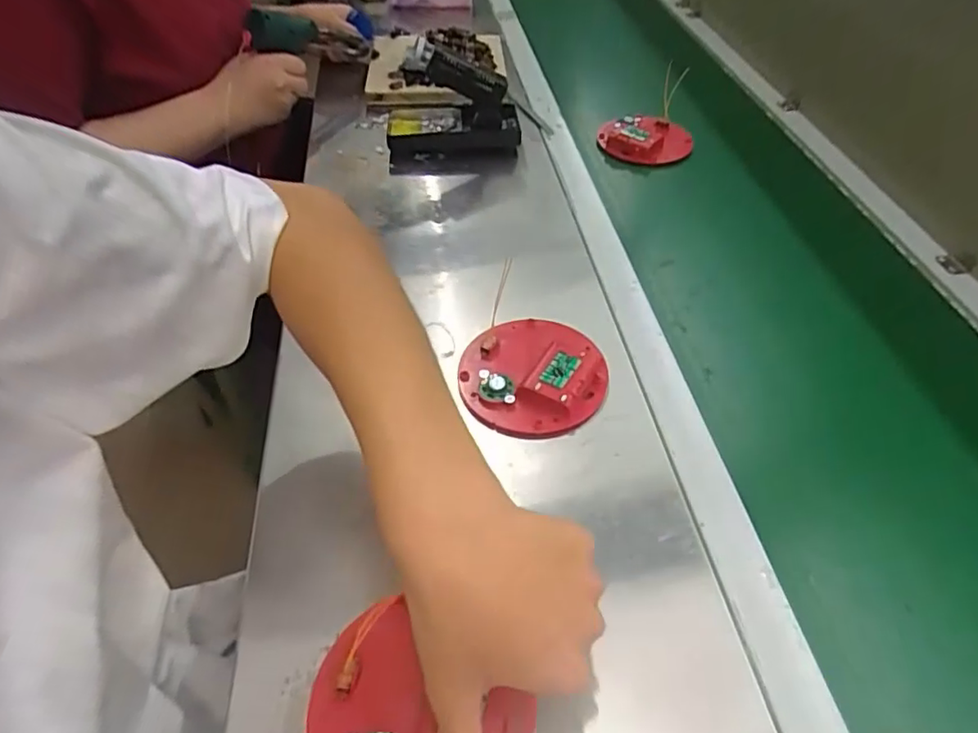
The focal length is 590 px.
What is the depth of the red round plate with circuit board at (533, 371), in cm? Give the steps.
Opposite edges: (457, 378), (608, 378)
True size ≈ 12.6 cm
Size in pixels = 608 − 457 = 151 px
Distance = focal length × true size ÷ size in pixels = 590 × 12.6 ÷ 151 = 49.2 cm
